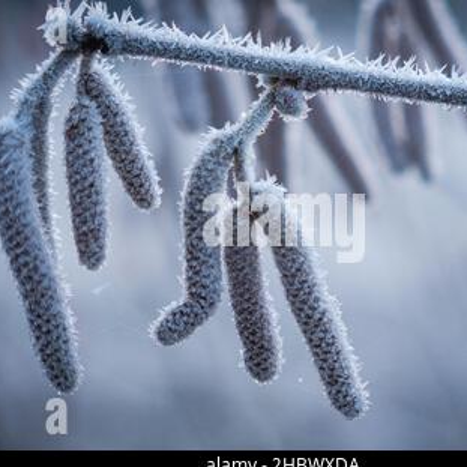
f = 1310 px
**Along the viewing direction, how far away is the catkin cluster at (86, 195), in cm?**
14.3 cm

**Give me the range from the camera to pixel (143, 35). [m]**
0.142 m

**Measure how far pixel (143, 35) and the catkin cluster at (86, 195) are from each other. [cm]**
1.9 cm

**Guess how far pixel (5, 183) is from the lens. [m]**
0.138 m

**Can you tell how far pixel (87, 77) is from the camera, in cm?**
14.4 cm

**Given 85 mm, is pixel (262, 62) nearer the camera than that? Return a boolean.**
false

